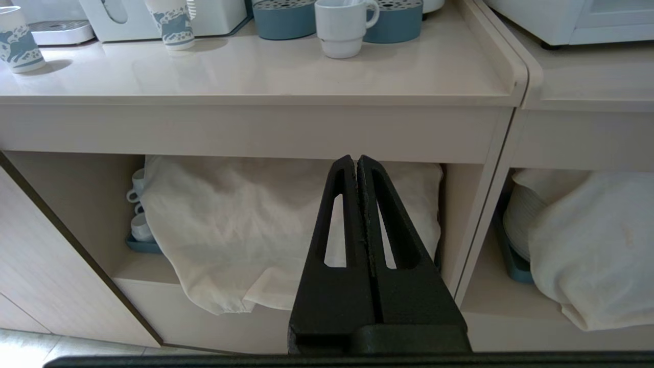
In this photo, of the point at (262,215) and the point at (613,169), the one closer to the camera is the point at (613,169).
Between the point at (257,120) and the point at (299,95), the distance is 7.6 centimetres.
The point at (34,318) is more remote from the camera than the point at (257,327) by 17.6 centimetres.
In this image, the depth of the point at (173,306) is roughly 87.7 centimetres.
